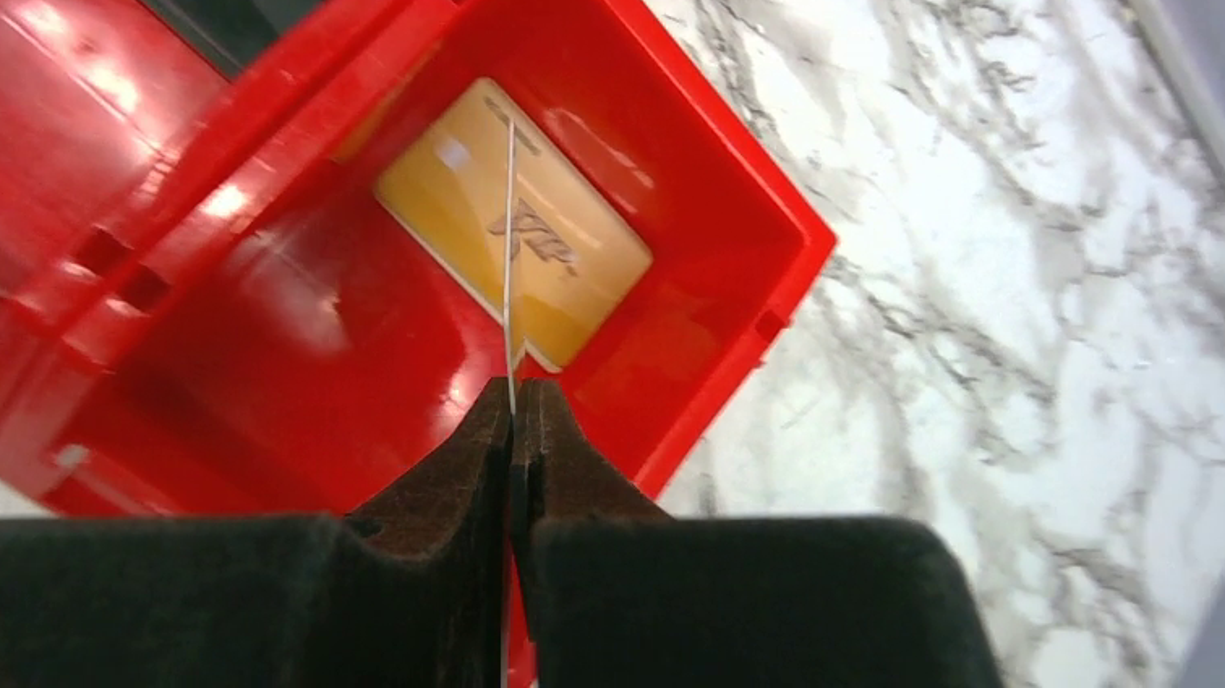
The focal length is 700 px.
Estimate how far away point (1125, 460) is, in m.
0.35
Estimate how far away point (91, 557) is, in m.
0.03
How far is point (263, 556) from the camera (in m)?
0.03
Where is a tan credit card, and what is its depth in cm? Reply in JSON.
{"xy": [580, 254], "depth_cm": 24.0}
